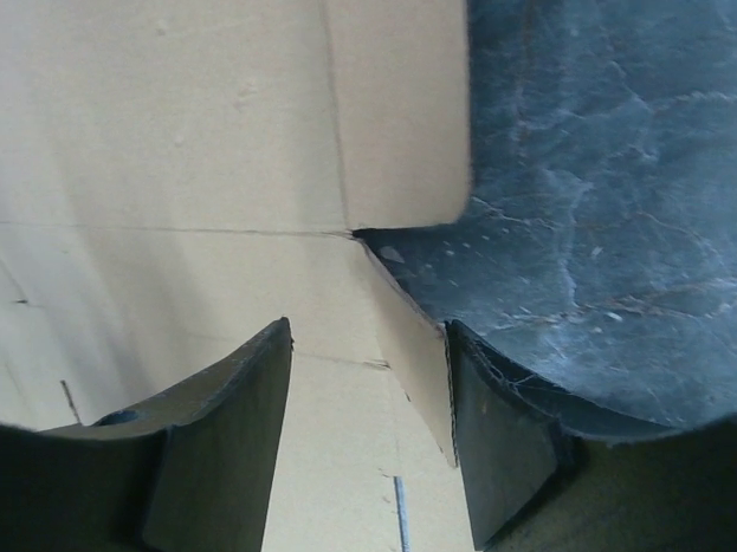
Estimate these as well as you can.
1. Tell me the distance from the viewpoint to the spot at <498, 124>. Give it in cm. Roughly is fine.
About 13 centimeters.
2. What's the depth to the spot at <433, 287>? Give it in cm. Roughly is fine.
About 16 centimeters.
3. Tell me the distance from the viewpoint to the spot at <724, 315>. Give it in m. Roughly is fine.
About 0.13 meters.
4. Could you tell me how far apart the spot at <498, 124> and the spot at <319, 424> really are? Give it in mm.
About 156 millimeters.
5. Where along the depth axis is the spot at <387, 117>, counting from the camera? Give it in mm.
About 147 millimeters.
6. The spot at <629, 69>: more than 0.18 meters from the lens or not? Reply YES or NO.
NO.
